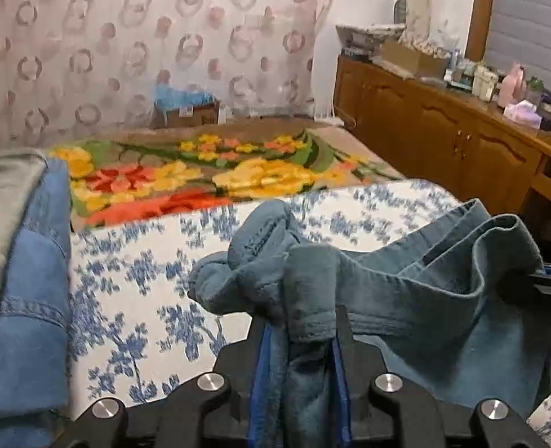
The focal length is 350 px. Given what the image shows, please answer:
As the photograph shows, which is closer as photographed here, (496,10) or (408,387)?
(408,387)

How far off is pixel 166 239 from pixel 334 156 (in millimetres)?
1001

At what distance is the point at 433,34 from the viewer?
1.79 m

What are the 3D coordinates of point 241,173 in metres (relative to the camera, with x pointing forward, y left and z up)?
(1.112, 0.108, 0.160)

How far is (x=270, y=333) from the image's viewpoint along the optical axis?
10.5 cm

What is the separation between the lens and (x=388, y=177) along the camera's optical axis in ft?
3.87

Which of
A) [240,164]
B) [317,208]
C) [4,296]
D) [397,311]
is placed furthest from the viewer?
[240,164]

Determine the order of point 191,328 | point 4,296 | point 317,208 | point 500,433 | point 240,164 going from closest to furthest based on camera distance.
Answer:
point 500,433 → point 4,296 → point 191,328 → point 317,208 → point 240,164

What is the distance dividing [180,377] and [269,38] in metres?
2.09

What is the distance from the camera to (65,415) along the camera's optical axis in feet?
0.64

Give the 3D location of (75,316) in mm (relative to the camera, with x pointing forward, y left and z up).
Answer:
(274, 184, -82)

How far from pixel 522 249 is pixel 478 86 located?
1872mm

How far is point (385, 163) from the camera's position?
128.5 cm

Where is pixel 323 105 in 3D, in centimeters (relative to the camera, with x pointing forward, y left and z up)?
(233.0, -32.7, 82.9)

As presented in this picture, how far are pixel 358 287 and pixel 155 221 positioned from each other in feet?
1.07

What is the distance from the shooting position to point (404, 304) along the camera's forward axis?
0.400ft

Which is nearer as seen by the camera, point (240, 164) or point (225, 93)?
point (240, 164)

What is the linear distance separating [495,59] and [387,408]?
216.0 centimetres

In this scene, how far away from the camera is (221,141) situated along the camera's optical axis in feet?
4.31

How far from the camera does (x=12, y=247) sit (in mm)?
193

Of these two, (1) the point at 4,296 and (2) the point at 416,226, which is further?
(2) the point at 416,226

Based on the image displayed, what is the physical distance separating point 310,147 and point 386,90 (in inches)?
33.43

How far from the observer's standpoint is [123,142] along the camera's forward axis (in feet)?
4.15
